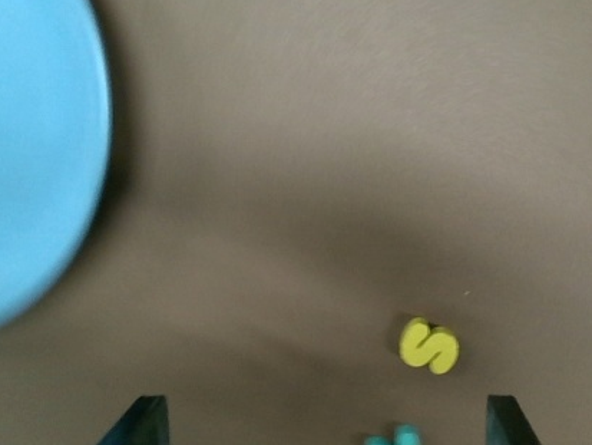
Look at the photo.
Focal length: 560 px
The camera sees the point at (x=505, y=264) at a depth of 0.24 m.
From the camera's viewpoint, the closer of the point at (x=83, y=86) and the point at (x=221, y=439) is the point at (x=83, y=86).
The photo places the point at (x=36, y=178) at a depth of 0.25 m.
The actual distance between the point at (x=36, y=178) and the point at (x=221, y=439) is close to 0.14 m.
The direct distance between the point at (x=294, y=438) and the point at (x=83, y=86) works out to 0.18 m.
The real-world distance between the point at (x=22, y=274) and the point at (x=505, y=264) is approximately 0.21 m.
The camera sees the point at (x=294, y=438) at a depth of 0.27 m.
